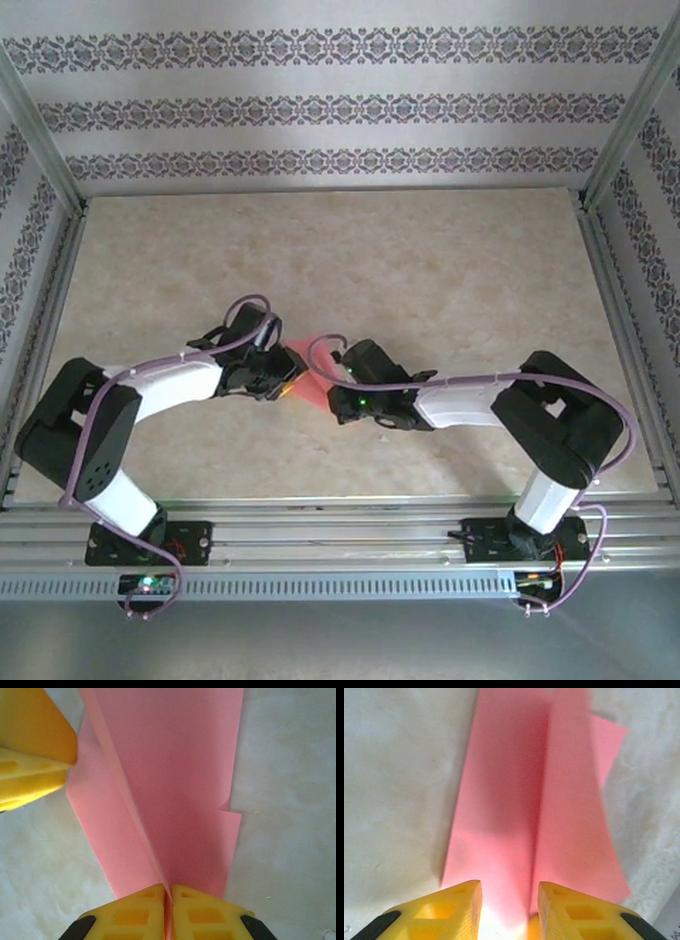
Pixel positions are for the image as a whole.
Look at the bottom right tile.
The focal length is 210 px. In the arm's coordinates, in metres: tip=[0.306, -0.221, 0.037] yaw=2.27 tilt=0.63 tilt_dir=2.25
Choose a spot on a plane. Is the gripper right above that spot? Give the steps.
Plane: pixel (512, 793)
Where the gripper would land: (484, 863)
Gap right in the picture: about 0.017 m
Gap up in the picture: about 0.036 m
Picture right, in the arm's axes = (cos(yaw), sin(yaw)) = (cos(2.27), sin(2.27)) = (-0.644, 0.765)
Picture up, in the arm's axes = (-sin(yaw), cos(yaw)) = (-0.765, -0.644)
Move = gap right * picture right + gap up * picture up = 0.017 * (-0.644, 0.765) + 0.036 * (-0.765, -0.644) = (-0.038, -0.010) m
New position = tip + move = (0.306, -0.221) + (-0.038, -0.010) = (0.268, -0.231) m
Distance to move = sqrt((-0.038)^2 + (-0.010)^2) = 0.039 m
Lined up (within 0.02 m)? 0.039 >= 0.02, so no
